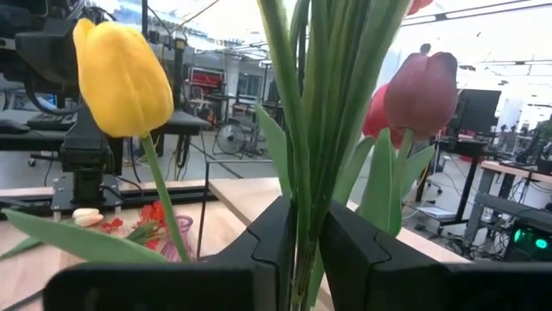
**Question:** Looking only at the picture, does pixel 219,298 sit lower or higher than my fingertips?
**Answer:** Pixel 219,298 is lower in the picture.

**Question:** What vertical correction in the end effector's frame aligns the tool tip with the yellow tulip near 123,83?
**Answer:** Go 44 millimetres up.

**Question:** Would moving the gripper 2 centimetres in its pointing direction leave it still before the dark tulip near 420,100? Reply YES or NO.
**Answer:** YES.

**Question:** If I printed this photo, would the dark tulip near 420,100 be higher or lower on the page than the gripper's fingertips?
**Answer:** The dark tulip near 420,100 is higher in the photo.

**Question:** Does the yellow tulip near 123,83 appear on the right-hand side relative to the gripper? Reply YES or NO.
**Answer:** NO.

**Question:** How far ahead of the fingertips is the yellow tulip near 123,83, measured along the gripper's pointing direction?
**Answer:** 14 millimetres or so.

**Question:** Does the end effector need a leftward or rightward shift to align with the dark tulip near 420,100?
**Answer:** Right.

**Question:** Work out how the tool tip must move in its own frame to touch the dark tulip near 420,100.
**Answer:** Move the gripper 60 millimetres right, 33 millimetres up and 43 millimetres forward.

